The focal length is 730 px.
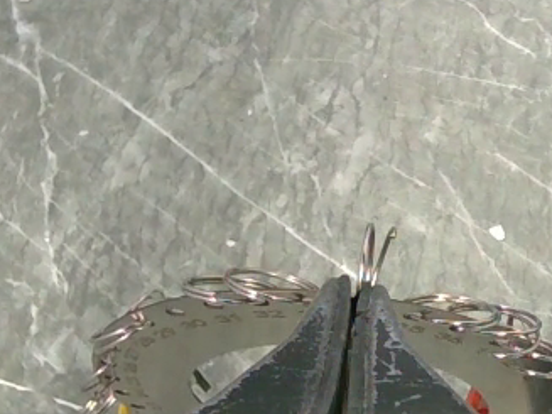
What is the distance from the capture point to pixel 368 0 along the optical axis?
1.781ft

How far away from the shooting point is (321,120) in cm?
48.7

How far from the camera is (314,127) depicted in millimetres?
485

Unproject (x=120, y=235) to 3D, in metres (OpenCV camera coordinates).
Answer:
(-0.090, 0.017, 0.456)

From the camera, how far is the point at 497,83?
1.613 ft

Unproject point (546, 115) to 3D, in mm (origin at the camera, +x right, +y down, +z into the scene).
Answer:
(184, -62, 474)

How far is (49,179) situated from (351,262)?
7.80 inches

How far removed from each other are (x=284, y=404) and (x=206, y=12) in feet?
1.622

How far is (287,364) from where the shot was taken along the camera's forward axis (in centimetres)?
9.9

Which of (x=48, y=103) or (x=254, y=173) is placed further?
(x=48, y=103)

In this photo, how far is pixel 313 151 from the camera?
0.476 meters

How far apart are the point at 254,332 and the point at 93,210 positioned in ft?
1.049

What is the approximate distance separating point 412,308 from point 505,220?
296 millimetres

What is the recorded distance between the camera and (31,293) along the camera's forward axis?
17.40 inches

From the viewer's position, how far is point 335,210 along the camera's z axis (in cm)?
45.1

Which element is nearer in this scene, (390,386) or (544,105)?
(390,386)

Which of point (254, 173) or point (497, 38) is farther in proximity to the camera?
point (497, 38)
